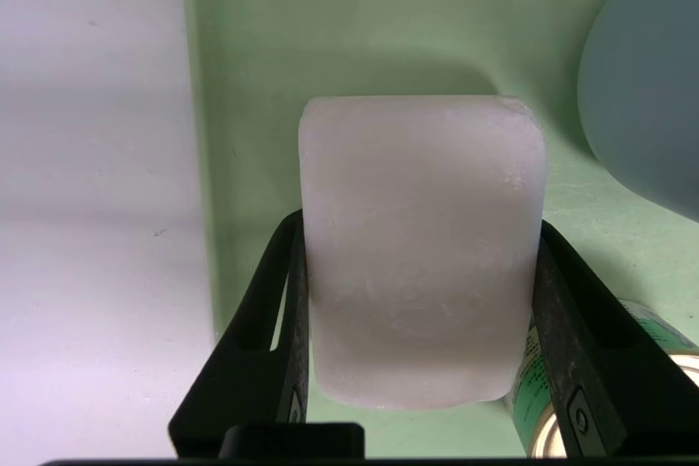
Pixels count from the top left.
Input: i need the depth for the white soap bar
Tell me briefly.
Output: Maybe 10.7 centimeters.
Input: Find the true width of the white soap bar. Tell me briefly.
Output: Around 6.1 centimeters, I'd say.
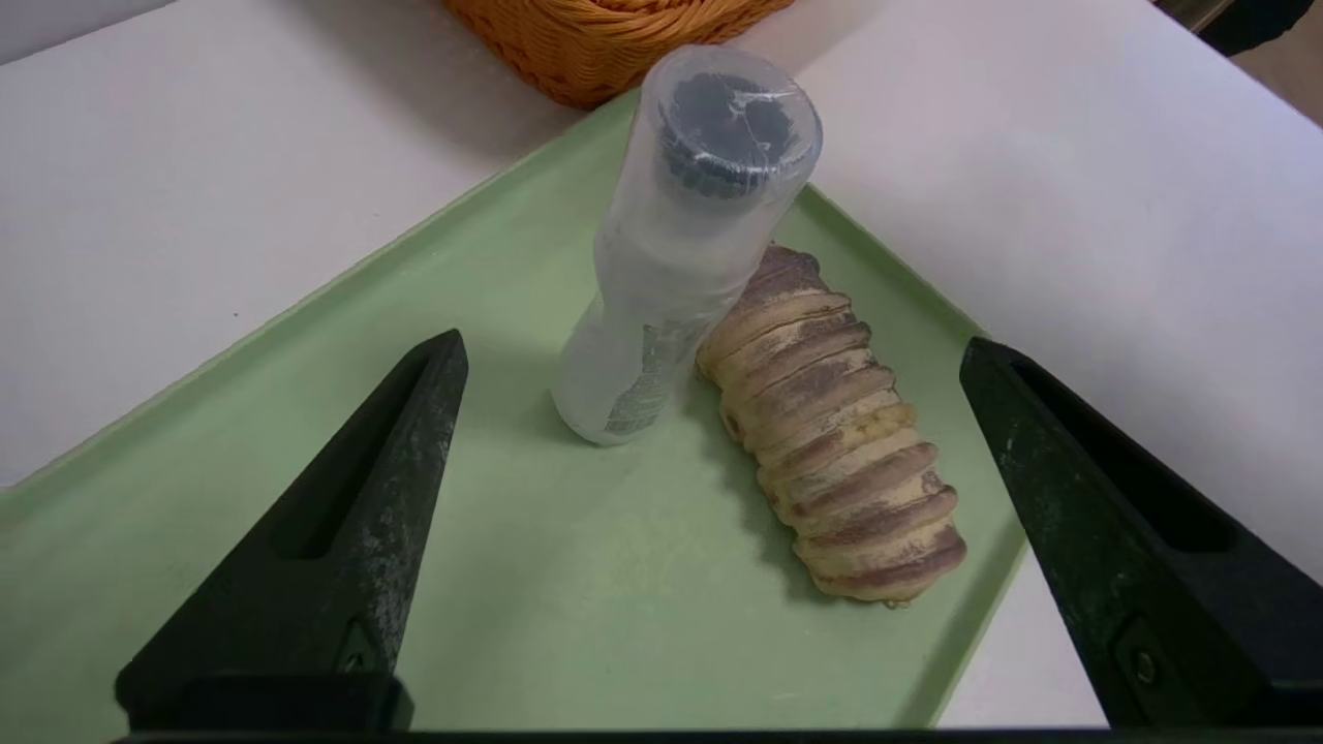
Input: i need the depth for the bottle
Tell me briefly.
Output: Maybe 15.2 centimeters.
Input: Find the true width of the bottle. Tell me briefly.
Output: Around 3.8 centimeters, I'd say.
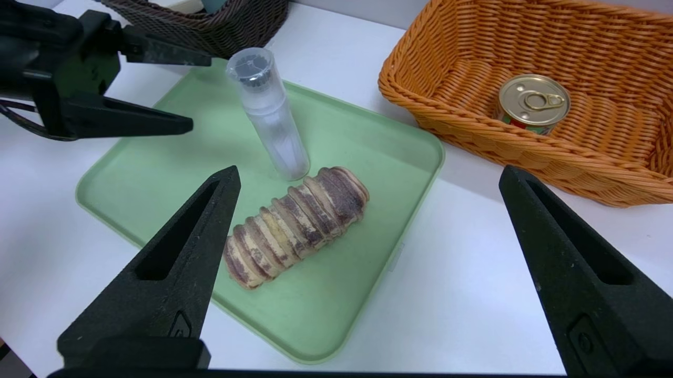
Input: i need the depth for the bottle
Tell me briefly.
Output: Maybe 28.9 centimeters.
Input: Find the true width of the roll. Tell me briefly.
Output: Around 6.3 centimeters, I'd say.
